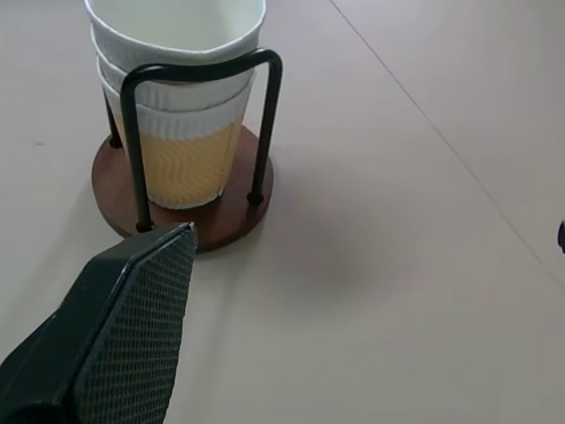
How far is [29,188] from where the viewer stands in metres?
0.306

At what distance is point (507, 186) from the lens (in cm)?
35.8

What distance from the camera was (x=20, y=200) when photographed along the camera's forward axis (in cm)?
30.0

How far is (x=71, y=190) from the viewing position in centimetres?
31.0

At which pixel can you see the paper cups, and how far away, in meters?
(177, 52), 0.195 meters

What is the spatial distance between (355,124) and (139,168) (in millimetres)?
177

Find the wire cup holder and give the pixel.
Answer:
[248,182]

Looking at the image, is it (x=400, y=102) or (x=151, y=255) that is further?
(x=400, y=102)

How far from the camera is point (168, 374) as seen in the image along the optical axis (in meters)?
0.088

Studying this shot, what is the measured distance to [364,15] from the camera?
0.451 m

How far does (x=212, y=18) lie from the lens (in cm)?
24.6

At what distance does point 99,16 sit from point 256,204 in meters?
0.124

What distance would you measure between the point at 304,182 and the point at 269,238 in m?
0.047

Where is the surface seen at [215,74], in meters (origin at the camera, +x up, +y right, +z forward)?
(0.053, -0.025, 0.201)

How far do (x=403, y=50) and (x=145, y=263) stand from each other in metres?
0.399

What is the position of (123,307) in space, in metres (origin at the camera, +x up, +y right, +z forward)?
(-0.012, -0.021, 0.071)

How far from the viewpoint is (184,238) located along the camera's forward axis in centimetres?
9.8

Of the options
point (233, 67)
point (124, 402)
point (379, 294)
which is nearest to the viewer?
point (124, 402)

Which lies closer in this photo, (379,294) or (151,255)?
(151,255)
